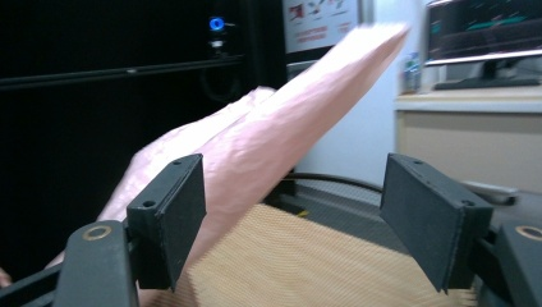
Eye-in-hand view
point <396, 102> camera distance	1.45 m
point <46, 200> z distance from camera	1.13 m
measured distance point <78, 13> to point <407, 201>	1.43 m
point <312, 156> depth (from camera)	1.98 m
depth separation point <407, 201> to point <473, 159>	1.21 m
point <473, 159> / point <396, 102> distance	0.44 m
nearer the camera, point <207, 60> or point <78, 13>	point <78, 13>
